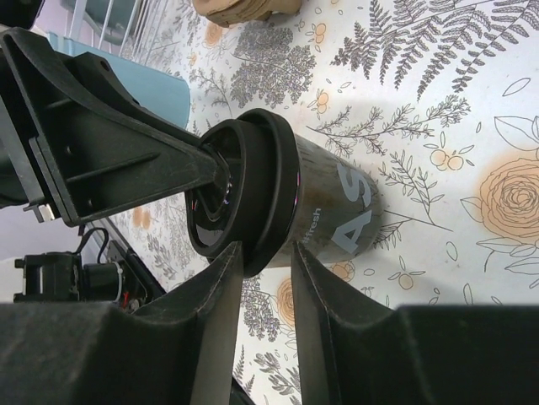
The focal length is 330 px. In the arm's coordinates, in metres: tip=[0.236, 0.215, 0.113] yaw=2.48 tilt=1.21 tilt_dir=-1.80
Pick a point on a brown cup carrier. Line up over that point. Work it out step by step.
Brown cup carrier: pixel (225, 13)
Going straight down, the gripper lands at: (270, 248)
Gap right in the picture ≈ -0.092 m
Gap up in the picture ≈ 0.192 m
Picture right, in the arm's axes = (cos(yaw), sin(yaw)) = (cos(2.48), sin(2.48)) = (-0.789, 0.614)
Picture up, in the arm's axes = (-sin(yaw), cos(yaw)) = (-0.614, -0.789)
Move = gap right × picture right + gap up × picture up = -0.092 × (-0.789, 0.614) + 0.192 × (-0.614, -0.789) = (-0.045, -0.208) m
Goal = tip + move = (0.236, 0.215) + (-0.045, -0.208) = (0.191, 0.007) m
Length of the move = √((-0.045)² + (-0.208)²) = 0.213 m
Lined up before moving (within 0.02 m)? 0.213 ≥ 0.02, so no
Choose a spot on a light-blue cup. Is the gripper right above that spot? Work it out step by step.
Light-blue cup: pixel (160, 92)
Going straight down, the gripper lands at: (270, 248)
Gap right in the picture ≈ -0.262 m
Gap up in the picture ≈ 0.195 m
Picture right, in the arm's axes = (cos(yaw), sin(yaw)) = (cos(2.48), sin(2.48)) = (-0.789, 0.614)
Picture up, in the arm's axes = (-sin(yaw), cos(yaw)) = (-0.614, -0.789)
Move = gap right × picture right + gap up × picture up = -0.262 × (-0.789, 0.614) + 0.195 × (-0.614, -0.789) = (0.087, -0.315) m
Goal = tip + move = (0.236, 0.215) + (0.087, -0.315) = (0.323, -0.100) m
Length of the move = √(0.087² + (-0.315)²) = 0.327 m
Lined up (within 0.02 m)? 0.327 ≥ 0.02, so no
